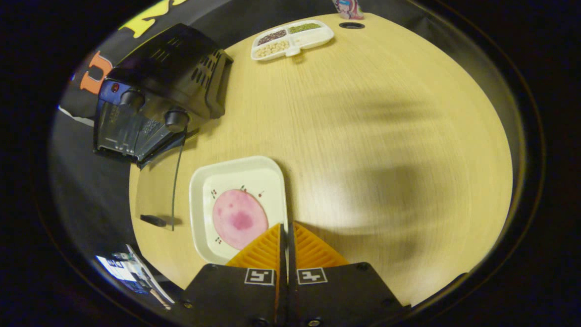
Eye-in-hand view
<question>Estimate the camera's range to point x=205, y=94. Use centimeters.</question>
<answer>Approximately 19.4 cm.</answer>
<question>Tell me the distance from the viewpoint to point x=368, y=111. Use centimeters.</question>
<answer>Approximately 14.4 cm.</answer>
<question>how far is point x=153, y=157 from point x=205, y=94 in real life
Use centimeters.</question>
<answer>Approximately 26.9 cm.</answer>
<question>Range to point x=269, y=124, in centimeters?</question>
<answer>Approximately 18.7 cm.</answer>
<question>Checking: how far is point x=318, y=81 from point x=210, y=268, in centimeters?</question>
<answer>Approximately 23.2 cm.</answer>
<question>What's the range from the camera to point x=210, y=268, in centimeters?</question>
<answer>Approximately 6.1 cm.</answer>
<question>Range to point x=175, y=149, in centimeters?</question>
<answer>Approximately 27.3 cm.</answer>
